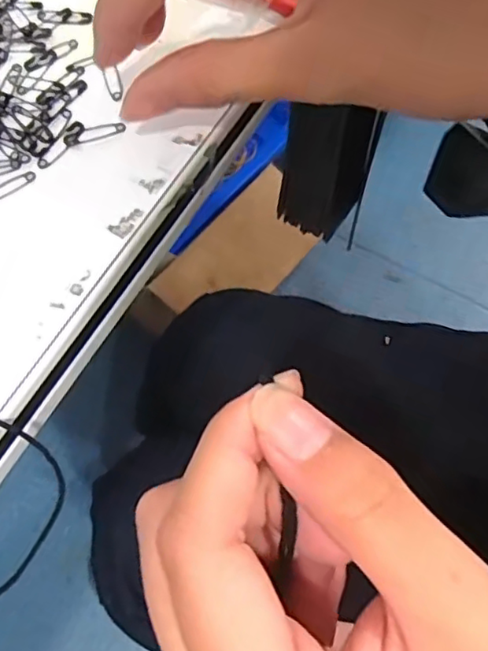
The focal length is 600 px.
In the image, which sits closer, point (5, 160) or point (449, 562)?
point (449, 562)

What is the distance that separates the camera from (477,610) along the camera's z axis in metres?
0.116

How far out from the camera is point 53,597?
84.7 cm

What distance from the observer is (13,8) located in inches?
7.85

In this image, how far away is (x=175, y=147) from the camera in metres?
0.179

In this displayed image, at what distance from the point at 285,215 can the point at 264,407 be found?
0.616ft

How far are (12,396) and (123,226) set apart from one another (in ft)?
0.181

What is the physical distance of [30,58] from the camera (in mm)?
192

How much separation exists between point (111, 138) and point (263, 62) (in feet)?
0.188

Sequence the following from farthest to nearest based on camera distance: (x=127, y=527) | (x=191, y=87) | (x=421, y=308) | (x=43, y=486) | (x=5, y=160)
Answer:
1. (x=43, y=486)
2. (x=421, y=308)
3. (x=127, y=527)
4. (x=5, y=160)
5. (x=191, y=87)

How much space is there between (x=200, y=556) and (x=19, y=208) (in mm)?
114

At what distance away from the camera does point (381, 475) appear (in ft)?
0.398

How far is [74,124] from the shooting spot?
182mm

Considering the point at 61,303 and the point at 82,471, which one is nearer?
the point at 61,303

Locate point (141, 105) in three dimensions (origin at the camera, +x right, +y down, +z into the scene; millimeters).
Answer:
(-28, -60, 161)

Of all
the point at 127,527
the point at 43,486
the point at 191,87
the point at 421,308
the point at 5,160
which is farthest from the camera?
the point at 43,486

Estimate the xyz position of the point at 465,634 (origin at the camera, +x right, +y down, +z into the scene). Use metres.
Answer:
(0.041, 0.057, 0.116)

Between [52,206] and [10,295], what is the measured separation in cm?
2.9

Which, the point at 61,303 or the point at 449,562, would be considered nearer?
the point at 449,562

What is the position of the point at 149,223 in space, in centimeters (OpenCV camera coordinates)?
(-2.7, -3.0, 17.4)

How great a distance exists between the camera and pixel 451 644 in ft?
0.380

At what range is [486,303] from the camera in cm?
55.4

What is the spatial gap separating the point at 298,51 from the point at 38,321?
3.76 inches
